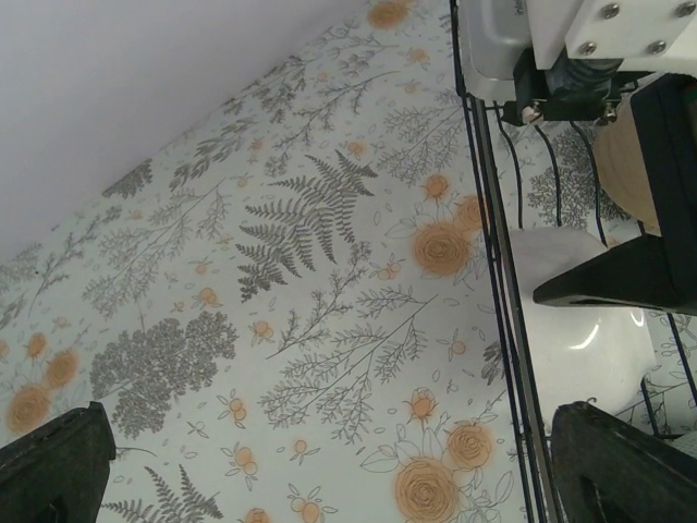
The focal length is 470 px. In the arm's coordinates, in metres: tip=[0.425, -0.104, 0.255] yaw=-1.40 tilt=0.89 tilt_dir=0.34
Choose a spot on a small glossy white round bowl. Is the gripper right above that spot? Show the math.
Small glossy white round bowl: pixel (590, 348)
Spot straight below the gripper: (405, 464)
Error right in the image ≈ 0.096 m
Error up in the image ≈ 0.044 m
Image right, in the arm's axes = (cos(yaw), sin(yaw)) = (cos(-1.40), sin(-1.40)) = (0.170, -0.985)
Image up, in the arm's axes = (-sin(yaw), cos(yaw)) = (0.985, 0.170)
Move = error right * image right + error up * image up = 0.096 * (0.170, -0.985) + 0.044 * (0.985, 0.170) = (0.060, -0.087) m
Target = tip + move = (0.425, -0.104) + (0.060, -0.087) = (0.485, -0.191) m
Length of the move = sqrt(0.060^2 + (-0.087)^2) = 0.106 m
Lined up (within 0.02 m)? 0.106 >= 0.02, so no
